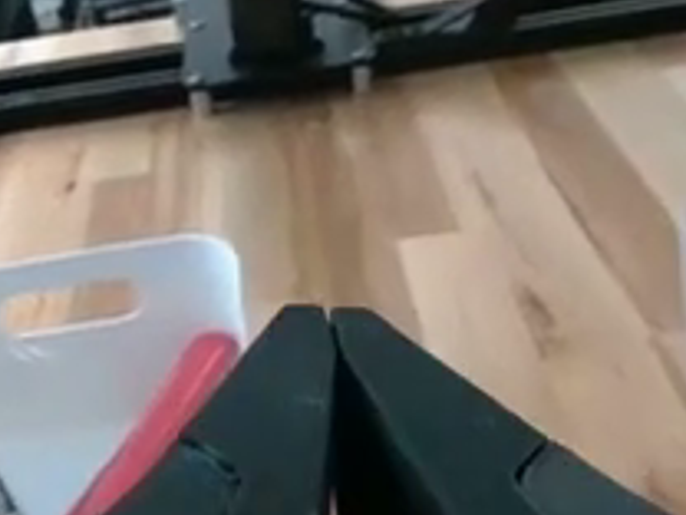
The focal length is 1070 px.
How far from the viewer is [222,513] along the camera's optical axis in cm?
6.4

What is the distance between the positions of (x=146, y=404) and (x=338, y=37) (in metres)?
0.357

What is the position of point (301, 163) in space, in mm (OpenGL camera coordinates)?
(-26, 56, -628)

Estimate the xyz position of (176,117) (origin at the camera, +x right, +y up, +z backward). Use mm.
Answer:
(-112, 94, -701)

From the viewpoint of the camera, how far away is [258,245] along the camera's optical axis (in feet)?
1.817

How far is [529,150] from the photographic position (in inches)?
24.02

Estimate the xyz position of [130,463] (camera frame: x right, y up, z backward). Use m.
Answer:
(-0.077, -0.073, -0.382)

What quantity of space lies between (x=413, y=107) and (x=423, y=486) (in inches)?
24.03

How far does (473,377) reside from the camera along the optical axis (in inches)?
17.79

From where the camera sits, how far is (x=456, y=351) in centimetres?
46.7

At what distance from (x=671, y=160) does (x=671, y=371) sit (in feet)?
0.591

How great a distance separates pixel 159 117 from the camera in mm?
704

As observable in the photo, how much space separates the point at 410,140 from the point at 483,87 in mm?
78

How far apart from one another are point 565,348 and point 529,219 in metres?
0.105

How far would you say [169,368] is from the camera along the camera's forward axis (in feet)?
1.397

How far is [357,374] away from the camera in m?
0.089

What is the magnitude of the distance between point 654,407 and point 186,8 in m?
0.541

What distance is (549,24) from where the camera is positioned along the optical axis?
0.716 m
